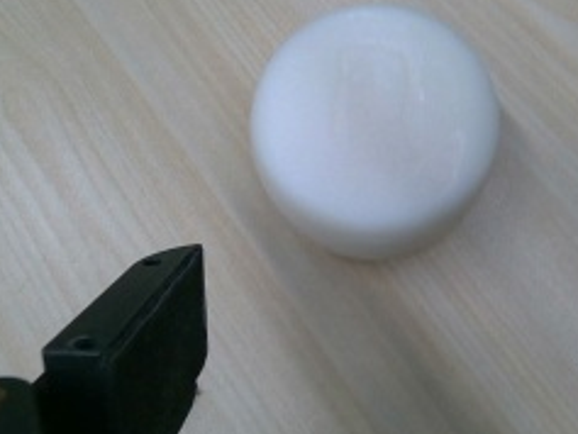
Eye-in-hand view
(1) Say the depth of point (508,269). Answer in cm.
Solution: 15.4 centimetres or so.
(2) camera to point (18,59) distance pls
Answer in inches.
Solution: Estimated at 7.3 inches.
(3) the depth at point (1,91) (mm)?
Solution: 185 millimetres.
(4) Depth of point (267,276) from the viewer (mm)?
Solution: 162 millimetres or so.
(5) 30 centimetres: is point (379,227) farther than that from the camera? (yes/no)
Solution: No.
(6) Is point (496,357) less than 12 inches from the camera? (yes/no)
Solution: Yes.
